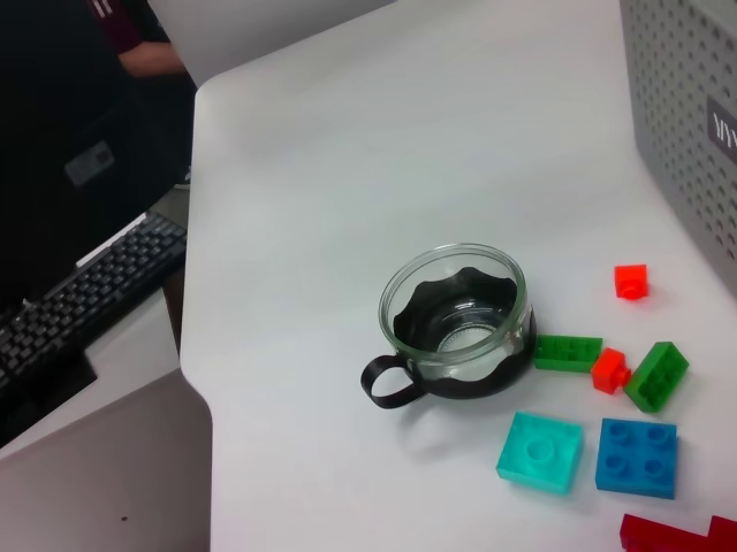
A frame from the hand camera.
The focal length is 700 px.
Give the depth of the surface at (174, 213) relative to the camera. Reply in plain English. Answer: Roughly 926 mm.
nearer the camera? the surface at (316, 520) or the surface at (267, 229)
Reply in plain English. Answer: The surface at (316, 520) is closest.
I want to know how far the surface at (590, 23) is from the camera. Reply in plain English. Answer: Estimated at 568 mm.
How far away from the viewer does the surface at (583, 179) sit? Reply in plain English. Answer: It's roughly 446 mm from the lens.
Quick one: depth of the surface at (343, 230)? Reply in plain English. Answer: The surface at (343, 230) sits about 494 mm away.
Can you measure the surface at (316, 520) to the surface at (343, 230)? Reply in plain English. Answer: I'd say 216 mm.
